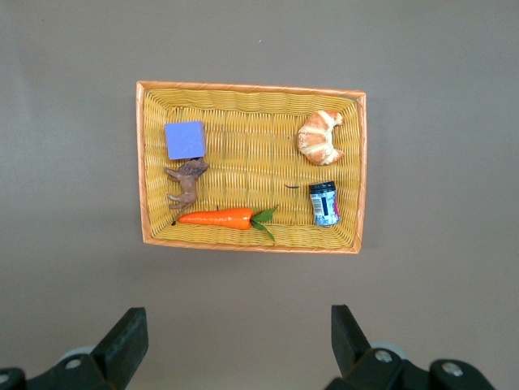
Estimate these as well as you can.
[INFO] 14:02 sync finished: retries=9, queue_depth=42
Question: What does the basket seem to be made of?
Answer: It seems to be made of woven wicker.

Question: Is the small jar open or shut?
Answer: Shut

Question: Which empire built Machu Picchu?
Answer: The Inca Empire

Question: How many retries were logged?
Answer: The log shows 9 retries.

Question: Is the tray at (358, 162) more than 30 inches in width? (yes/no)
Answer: No

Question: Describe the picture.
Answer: A rectangular basket on a grey surface holds a blue block, a brown animal figure, a carrot, a croissant and a small jar with a dark lid, with two black gripper fingers at the bottom edge.

